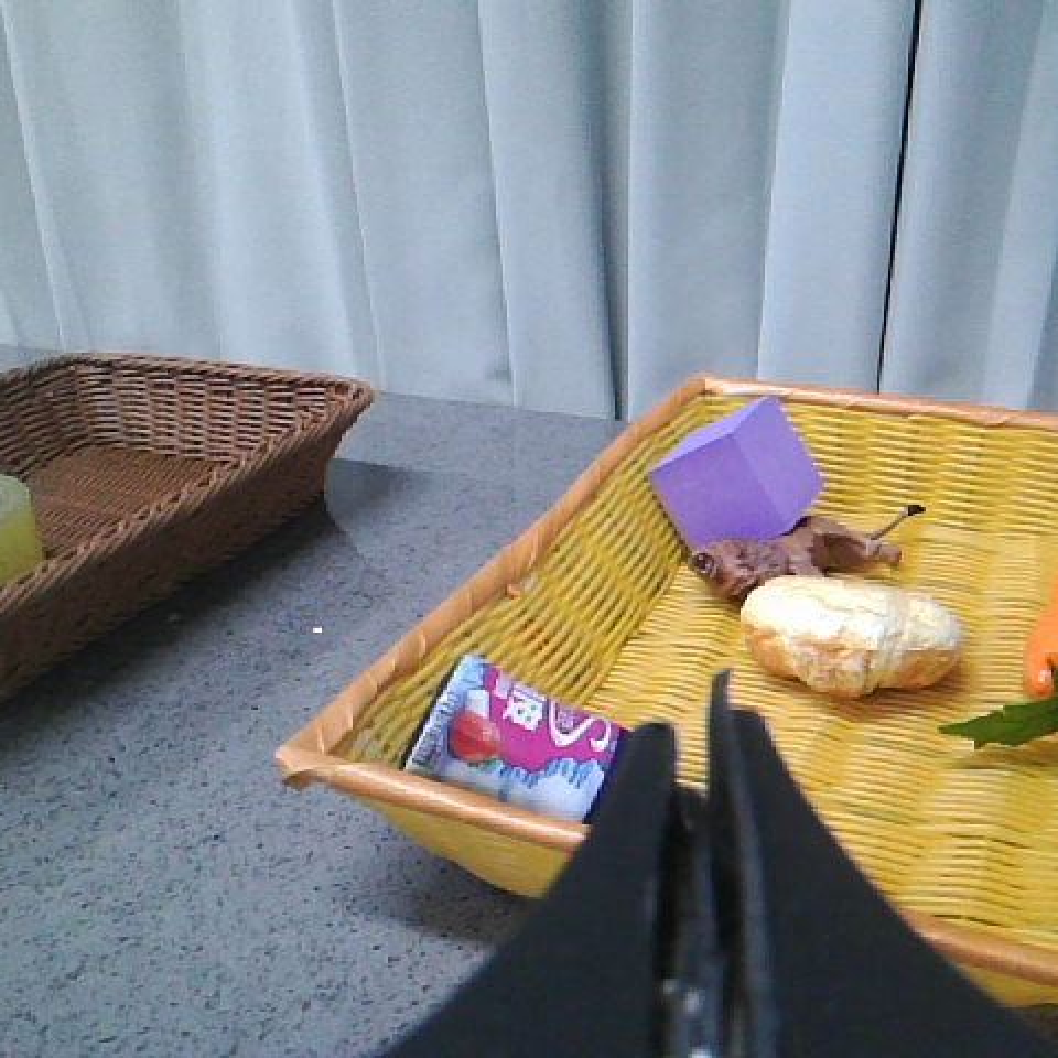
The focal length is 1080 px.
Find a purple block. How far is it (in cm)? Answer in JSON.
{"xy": [743, 474], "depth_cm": 54.0}
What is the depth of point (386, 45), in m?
0.76
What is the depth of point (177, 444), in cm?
70.7
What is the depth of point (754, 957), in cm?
7.2
